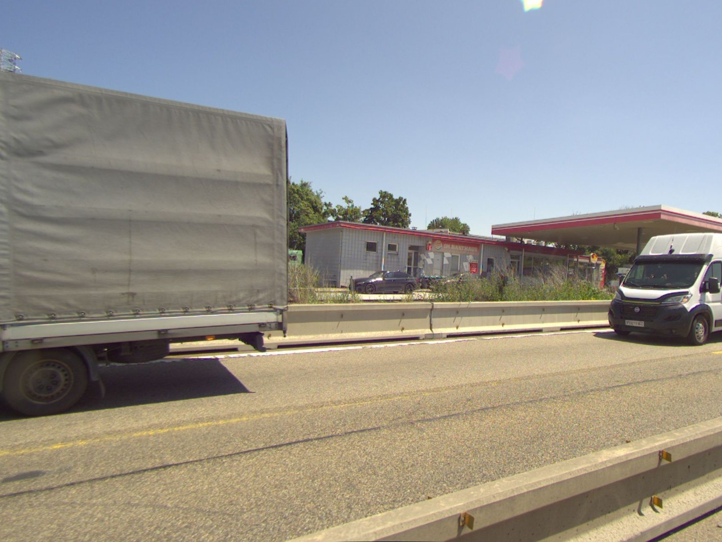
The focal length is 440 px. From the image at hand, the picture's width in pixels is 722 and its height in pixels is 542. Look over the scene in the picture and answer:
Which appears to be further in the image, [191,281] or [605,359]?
[605,359]

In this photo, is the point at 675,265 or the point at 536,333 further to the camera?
the point at 675,265

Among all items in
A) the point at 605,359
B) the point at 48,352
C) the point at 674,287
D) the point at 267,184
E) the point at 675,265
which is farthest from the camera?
the point at 675,265

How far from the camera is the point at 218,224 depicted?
5.26m

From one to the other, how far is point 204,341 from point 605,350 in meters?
7.37

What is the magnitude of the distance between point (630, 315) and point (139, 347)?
11038 millimetres

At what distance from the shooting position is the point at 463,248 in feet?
121

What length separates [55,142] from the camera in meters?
4.53

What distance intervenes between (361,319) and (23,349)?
594cm

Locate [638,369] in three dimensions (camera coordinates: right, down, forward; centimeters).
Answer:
(447, 152, 686)

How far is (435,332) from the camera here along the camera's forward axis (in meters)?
10.3

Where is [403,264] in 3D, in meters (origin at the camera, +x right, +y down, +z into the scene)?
(3.34, -0.47, 34.23)

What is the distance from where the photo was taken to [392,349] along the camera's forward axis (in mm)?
8344

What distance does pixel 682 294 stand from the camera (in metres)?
10.2

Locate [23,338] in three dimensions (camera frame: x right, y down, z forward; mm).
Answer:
(-3200, 615, 4464)

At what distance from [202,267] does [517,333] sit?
26.2 ft

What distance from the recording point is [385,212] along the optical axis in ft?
198

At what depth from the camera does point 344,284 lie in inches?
422

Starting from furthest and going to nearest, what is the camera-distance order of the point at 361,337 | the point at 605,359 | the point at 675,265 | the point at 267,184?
the point at 675,265 > the point at 361,337 > the point at 605,359 > the point at 267,184

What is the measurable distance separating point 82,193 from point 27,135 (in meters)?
0.64

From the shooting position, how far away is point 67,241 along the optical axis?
15.2 feet

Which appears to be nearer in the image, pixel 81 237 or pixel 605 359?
pixel 81 237

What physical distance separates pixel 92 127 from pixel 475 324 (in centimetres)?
872
